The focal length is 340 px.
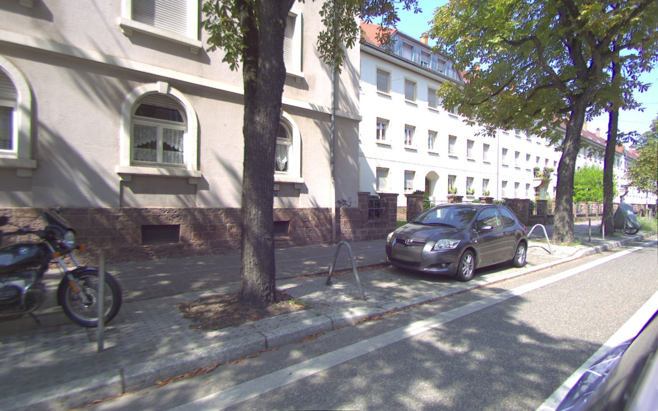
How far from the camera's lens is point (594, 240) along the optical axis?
503 inches

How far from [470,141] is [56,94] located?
27.2m

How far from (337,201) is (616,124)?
13.7 m

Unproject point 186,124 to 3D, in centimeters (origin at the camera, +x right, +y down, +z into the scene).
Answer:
(-332, -178, 821)

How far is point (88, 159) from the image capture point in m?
6.82

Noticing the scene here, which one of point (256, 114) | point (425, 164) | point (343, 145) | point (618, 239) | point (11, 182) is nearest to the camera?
point (256, 114)

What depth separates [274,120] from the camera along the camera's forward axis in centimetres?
462

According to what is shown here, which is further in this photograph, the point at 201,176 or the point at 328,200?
the point at 328,200

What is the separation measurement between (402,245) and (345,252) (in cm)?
220

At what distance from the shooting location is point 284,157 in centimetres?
999

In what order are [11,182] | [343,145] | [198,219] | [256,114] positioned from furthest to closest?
[343,145]
[198,219]
[11,182]
[256,114]

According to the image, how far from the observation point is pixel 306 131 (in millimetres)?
10146

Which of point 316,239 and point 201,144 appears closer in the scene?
point 201,144

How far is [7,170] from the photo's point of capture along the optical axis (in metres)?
6.09

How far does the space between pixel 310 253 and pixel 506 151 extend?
98.3 feet

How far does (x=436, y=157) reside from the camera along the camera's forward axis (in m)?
24.7

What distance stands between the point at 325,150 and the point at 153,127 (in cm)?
483

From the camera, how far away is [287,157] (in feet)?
32.9

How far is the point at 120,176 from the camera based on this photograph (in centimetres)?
716

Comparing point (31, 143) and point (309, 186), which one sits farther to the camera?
point (309, 186)

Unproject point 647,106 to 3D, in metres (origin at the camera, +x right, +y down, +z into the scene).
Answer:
(11.83, -3.36, 12.45)

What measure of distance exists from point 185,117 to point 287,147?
2930 millimetres

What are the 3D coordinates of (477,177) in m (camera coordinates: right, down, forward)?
(12.87, -1.91, 28.54)
